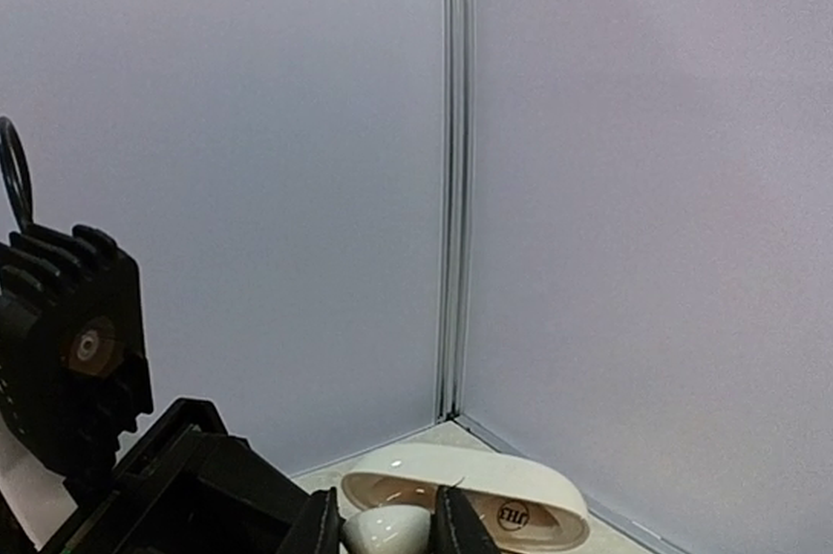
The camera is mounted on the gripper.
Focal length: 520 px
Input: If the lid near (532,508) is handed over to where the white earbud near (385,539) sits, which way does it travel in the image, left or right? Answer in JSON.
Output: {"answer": "left"}
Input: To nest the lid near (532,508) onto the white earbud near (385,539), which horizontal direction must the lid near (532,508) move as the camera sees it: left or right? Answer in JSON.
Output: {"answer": "left"}
